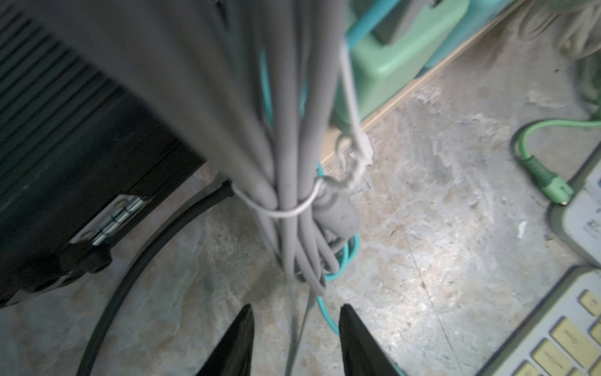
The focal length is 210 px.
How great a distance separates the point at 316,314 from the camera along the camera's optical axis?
0.14 meters

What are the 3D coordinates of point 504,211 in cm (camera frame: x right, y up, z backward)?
(13.5, -1.2, -13.6)

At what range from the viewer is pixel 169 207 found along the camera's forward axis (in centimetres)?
14.3

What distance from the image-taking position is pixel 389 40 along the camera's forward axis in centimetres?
6.3

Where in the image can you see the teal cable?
[328,318]

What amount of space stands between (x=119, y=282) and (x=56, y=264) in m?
0.05

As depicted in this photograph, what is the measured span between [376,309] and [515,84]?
0.544 feet

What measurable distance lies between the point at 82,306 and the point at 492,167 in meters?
0.29

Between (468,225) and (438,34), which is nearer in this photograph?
(438,34)

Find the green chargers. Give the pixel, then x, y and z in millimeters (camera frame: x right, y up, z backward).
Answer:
[390,65], at (29, 36, -65)

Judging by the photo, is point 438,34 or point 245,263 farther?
point 245,263

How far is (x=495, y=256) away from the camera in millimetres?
136

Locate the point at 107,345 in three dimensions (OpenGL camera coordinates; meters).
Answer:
(-0.127, -0.096, -0.141)

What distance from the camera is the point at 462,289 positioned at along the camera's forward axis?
0.14 m

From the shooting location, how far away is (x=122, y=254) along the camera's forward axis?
0.14m

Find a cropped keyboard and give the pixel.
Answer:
[580, 222]

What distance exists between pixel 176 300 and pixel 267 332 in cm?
6.4

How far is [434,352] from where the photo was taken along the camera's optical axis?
135 millimetres

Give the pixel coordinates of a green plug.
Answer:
[549,191]

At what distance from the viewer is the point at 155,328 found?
0.460ft
